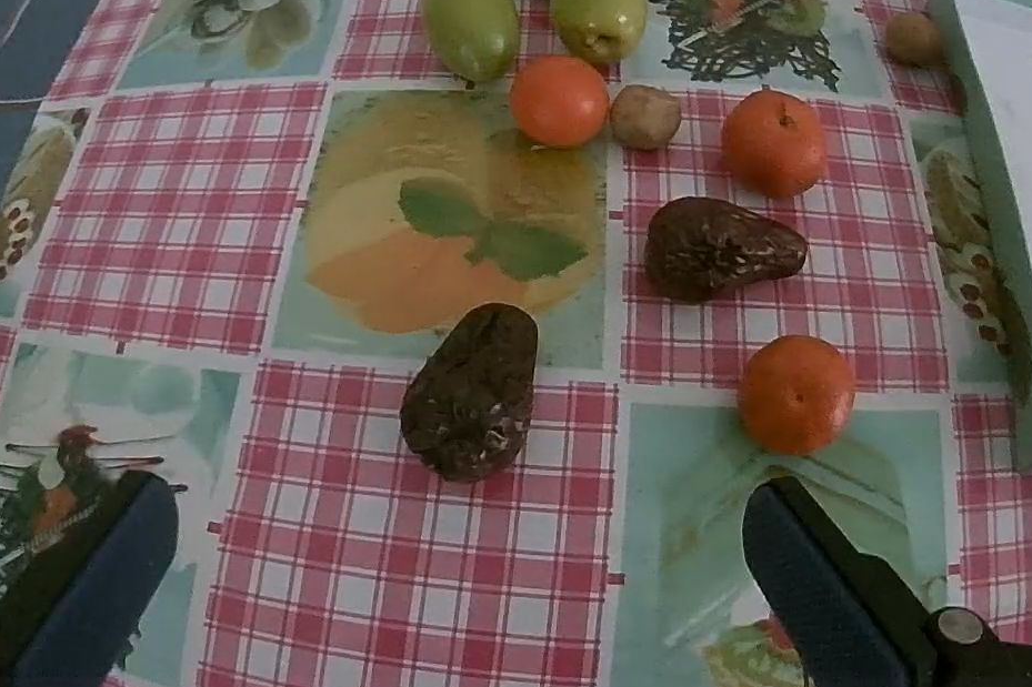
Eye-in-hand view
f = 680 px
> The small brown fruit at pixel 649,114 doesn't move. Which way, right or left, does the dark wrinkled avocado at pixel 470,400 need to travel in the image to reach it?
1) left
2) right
2
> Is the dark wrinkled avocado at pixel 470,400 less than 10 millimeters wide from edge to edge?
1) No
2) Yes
1
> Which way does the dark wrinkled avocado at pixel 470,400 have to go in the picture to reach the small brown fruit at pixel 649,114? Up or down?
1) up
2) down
1
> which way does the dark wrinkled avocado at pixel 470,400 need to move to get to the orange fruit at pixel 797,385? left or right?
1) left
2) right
2
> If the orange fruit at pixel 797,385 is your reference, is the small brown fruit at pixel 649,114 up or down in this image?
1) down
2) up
2
